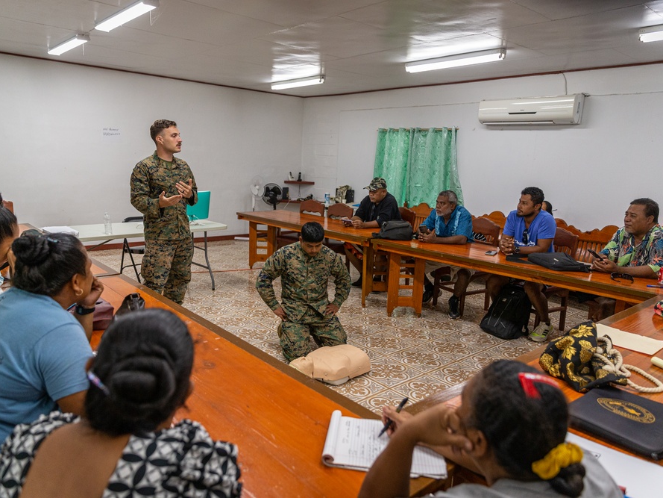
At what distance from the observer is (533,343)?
400 cm

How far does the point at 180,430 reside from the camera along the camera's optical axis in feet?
2.91

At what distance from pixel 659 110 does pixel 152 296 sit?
17.0 ft

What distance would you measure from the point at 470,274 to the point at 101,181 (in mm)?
5273

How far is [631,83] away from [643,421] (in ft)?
15.6

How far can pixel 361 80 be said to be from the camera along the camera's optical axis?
661 centimetres

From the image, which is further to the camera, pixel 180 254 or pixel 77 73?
pixel 77 73

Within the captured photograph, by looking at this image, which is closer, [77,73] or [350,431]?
[350,431]

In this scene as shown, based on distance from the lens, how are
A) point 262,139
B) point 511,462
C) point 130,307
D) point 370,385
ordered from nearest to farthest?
point 511,462 < point 130,307 < point 370,385 < point 262,139

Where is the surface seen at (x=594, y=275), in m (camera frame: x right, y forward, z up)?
(1.84, 3.31, -0.19)

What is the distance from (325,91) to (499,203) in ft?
11.6

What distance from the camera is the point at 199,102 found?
7.48 meters

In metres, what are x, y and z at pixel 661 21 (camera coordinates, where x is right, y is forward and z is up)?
(2.39, 3.44, 1.65)

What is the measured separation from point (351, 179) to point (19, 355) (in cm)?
716

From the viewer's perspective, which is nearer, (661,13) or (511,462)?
(511,462)

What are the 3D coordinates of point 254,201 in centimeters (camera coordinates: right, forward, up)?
(-139, 839, 85)

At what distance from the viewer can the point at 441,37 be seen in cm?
415

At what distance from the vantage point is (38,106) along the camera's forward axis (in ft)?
19.7

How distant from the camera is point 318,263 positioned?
3.32 m

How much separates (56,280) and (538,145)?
18.8ft

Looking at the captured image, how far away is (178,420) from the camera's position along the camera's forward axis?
4.63 ft

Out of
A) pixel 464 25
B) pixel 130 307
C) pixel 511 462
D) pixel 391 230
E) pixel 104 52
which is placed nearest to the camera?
pixel 511 462

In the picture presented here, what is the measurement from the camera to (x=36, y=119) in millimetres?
6018
